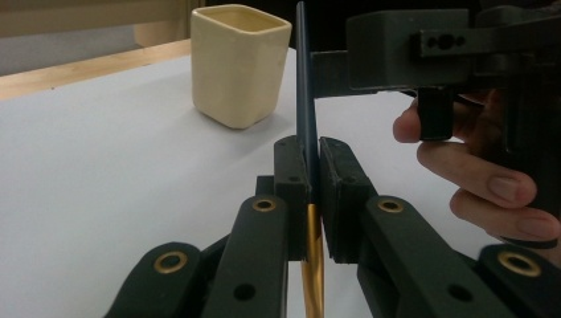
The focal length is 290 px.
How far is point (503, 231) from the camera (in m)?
0.146
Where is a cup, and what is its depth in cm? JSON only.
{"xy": [240, 36], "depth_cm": 25.9}
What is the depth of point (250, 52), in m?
0.267
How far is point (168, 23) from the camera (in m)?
1.710
